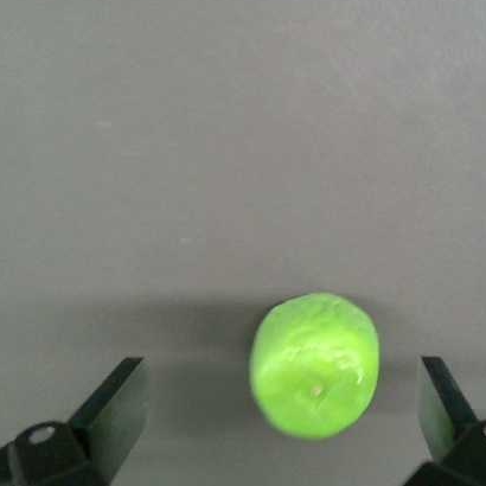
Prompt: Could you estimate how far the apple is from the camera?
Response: Somewhere near 8.8 inches.

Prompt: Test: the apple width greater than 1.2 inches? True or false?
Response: true

